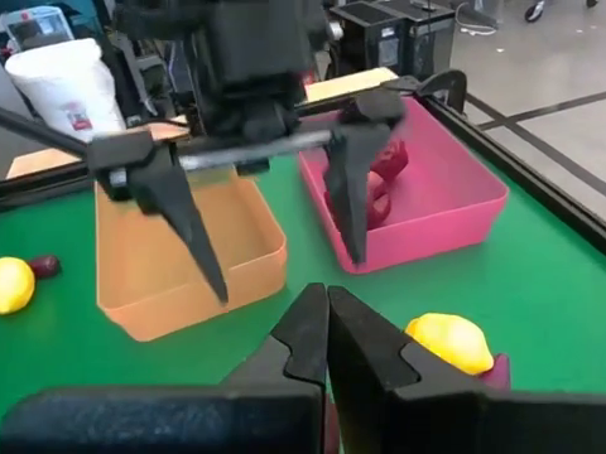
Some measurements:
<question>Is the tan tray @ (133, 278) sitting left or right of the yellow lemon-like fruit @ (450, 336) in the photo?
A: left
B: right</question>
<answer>A</answer>
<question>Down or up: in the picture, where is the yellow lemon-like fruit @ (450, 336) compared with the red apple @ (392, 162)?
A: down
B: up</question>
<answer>A</answer>
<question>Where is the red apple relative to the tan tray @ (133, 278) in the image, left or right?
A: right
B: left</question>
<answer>A</answer>
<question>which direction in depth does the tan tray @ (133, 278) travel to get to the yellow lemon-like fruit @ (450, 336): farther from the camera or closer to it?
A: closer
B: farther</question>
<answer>A</answer>
